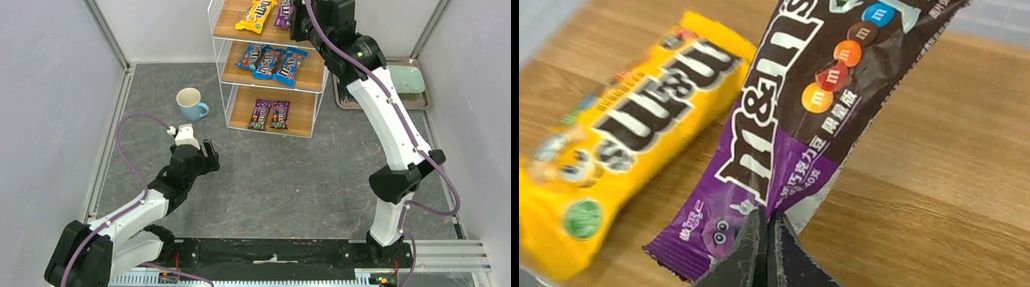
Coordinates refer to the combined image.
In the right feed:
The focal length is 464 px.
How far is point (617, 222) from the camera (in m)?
0.195
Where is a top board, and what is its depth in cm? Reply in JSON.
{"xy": [990, 169], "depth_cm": 19.0}
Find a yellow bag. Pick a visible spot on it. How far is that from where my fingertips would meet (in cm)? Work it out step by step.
Where the fingertips would meet: pixel (769, 221), depth ~ 14.9 cm
Yellow bag: pixel (624, 134), depth ~ 19.1 cm
Ahead = object depth - fingertip depth = 19.1 - 14.9 = 4.2 cm
Right of the fingertips ~ -6.0 cm
Down from the fingertips ~ -3.0 cm
Distance = sqrt(ahead**2 + right**2 + down**2) = sqrt(4.2**2 + (-6.0)**2 + (-3.0)**2) = 7.9 cm
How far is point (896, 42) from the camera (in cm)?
13.0
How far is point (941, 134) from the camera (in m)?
0.201
